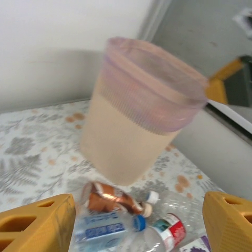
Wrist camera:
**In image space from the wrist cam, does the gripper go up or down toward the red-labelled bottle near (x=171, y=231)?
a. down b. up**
a. down

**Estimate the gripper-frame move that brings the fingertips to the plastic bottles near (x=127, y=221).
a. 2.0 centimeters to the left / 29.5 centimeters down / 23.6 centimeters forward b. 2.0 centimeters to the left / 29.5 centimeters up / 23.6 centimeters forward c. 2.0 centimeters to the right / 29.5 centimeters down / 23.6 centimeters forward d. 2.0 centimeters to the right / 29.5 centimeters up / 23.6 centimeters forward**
a. 2.0 centimeters to the left / 29.5 centimeters down / 23.6 centimeters forward

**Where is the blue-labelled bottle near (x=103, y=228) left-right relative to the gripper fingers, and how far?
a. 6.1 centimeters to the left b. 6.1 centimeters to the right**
a. 6.1 centimeters to the left

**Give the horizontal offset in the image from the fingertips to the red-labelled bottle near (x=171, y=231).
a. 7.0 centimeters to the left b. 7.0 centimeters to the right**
b. 7.0 centimeters to the right

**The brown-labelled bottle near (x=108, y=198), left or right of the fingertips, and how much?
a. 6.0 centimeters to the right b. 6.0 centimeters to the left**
b. 6.0 centimeters to the left

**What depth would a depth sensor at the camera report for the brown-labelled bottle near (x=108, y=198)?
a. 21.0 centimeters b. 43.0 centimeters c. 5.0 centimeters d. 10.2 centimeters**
b. 43.0 centimeters

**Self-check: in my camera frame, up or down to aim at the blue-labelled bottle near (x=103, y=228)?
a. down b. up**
a. down

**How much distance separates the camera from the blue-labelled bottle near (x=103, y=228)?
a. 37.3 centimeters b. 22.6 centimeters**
a. 37.3 centimeters

